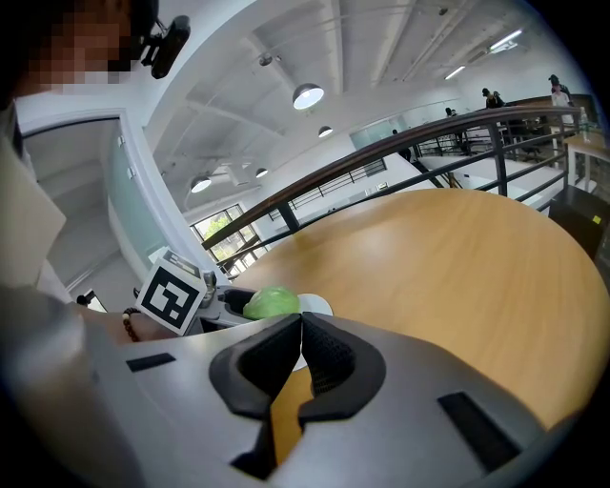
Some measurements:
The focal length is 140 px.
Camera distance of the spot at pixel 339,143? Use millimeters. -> about 4375 millimeters
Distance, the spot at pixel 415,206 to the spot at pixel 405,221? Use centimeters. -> about 9.8 centimeters
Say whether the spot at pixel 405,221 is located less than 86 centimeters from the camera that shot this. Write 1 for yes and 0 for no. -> 1
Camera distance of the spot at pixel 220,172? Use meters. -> about 3.267 meters
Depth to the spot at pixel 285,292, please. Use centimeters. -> about 21.5 centimeters
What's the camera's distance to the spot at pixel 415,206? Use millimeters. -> about 385 millimeters
